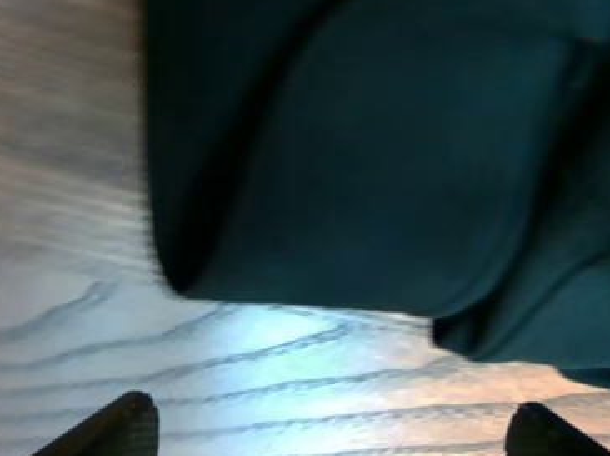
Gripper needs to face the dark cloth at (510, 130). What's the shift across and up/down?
Right by 3.7 cm and up by 4.1 cm
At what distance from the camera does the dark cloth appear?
11.3 cm
